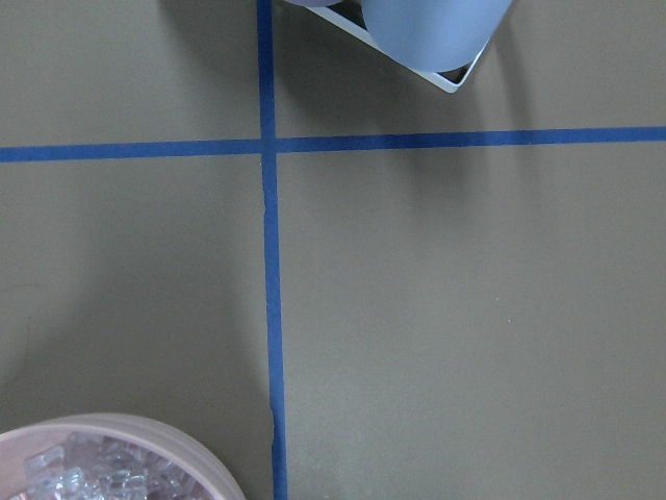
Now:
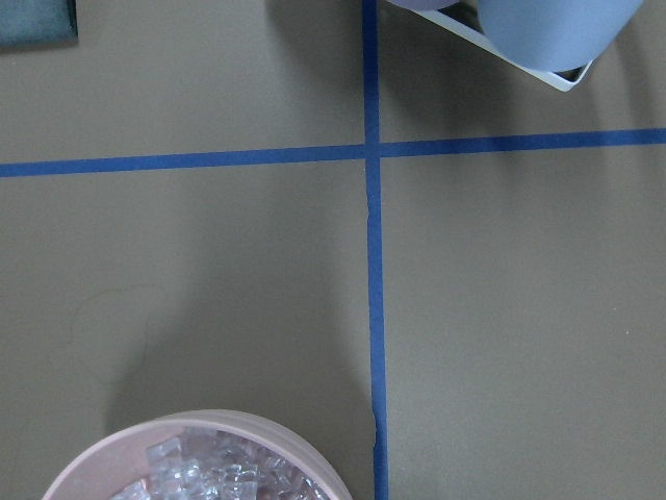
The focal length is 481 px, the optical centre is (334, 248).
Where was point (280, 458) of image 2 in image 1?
[169, 461]
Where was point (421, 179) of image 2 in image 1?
[317, 175]
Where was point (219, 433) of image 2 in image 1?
[105, 439]
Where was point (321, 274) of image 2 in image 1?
[216, 270]
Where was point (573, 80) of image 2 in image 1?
[458, 82]
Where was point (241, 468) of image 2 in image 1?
[131, 473]
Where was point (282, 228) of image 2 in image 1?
[176, 223]
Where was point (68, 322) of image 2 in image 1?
out of view
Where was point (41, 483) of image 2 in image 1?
out of view
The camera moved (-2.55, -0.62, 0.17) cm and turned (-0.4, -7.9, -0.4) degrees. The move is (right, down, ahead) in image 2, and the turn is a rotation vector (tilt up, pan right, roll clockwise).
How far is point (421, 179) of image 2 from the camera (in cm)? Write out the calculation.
Match in image 1: (317, 175)
Lens distortion: small
Corrected for the turn = (317, 175) rotated by (0.4, 7.9, 0.4) degrees = (384, 171)
Disparity in x = 384 - 421 = -37 px
Pixels from centre = 384 - 334 = 50 px
Depth = (focal length * move right - pixels from centre * move ahead) / disparity = (481 * (-2.55) - 50 * 0.17) / (-37) = (-1226.55 - 8.5) / (-37) = -1235.05 / (-37) = 33.4 cm
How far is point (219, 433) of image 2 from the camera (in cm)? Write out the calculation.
Match in image 1: (105, 439)
Lens distortion: small
Corrected for the turn = (105, 439) rotated by (0.4, 7.9, 0.4) degrees = (181, 424)
Disparity in x = 181 - 219 = -38 px
Pixels from centre = 181 - 334 = -153 px
Depth = (focal length * move right - pixels from centre * move ahead) / disparity = (481 * (-2.55) - (-153) * 0.17) / (-38) = (-1226.55 - (-26.01)) / (-38) = -1200.54 / (-38) = 31.6 cm
